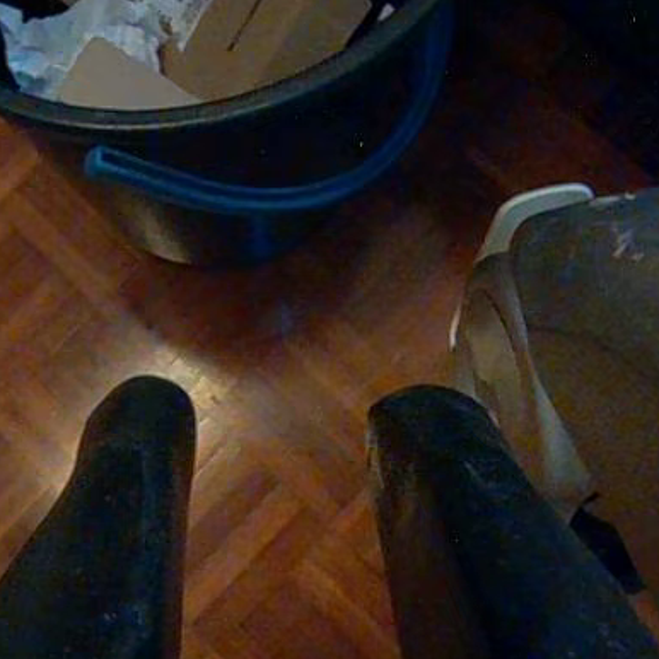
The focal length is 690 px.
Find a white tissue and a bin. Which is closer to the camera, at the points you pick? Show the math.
White tissue: pixel (46, 45), depth ≈ 40.1 cm
Bin: pixel (229, 181), depth ≈ 28.6 cm
Comparison: 28.6 < 40.1
Closer to the camera: bin
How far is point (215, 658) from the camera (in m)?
0.478
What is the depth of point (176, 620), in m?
0.065
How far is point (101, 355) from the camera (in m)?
0.516
